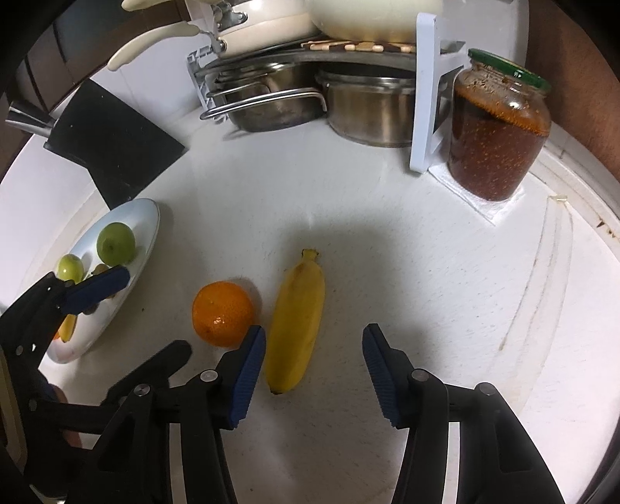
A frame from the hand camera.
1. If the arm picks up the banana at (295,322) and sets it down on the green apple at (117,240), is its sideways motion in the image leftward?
yes
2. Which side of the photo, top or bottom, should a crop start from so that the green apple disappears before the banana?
top
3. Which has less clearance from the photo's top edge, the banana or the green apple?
the green apple
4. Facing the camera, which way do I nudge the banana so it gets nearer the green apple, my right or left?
right
